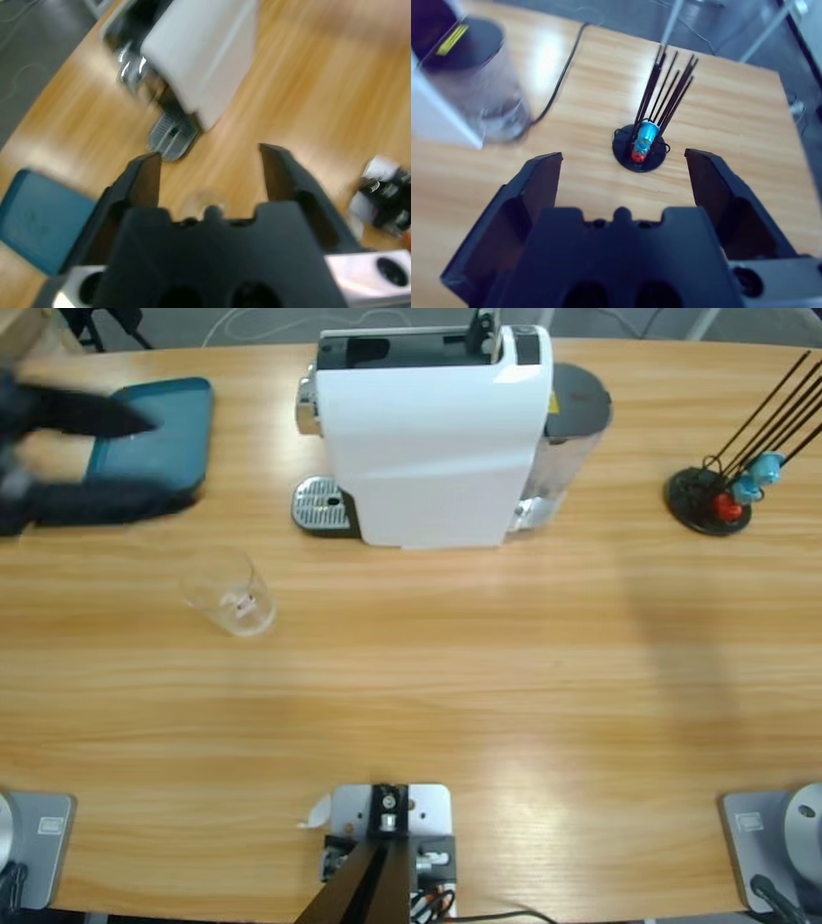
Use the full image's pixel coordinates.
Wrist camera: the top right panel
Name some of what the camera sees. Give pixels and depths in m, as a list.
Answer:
- capsule stand (622, 148): 0.373 m

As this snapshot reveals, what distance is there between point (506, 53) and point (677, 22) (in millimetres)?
2343

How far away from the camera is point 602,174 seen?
353 mm

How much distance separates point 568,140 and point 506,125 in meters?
0.106

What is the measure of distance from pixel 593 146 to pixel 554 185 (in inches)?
10.62

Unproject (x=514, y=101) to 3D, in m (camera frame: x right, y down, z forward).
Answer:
(-0.164, -0.095, 0.290)

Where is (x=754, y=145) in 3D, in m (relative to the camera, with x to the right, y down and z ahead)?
(0.300, -0.040, 0.429)

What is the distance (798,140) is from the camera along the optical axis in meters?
0.450

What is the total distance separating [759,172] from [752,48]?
1630 mm

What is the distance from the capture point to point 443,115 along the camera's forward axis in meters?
0.257

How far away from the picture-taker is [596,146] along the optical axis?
0.377m

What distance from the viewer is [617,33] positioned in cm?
53.4

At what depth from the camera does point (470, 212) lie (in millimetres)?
295

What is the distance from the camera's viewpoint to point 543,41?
1.569ft

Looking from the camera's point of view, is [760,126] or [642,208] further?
[760,126]

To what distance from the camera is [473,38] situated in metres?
0.222

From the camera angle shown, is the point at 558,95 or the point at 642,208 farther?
the point at 558,95

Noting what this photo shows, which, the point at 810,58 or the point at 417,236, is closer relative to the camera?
the point at 417,236
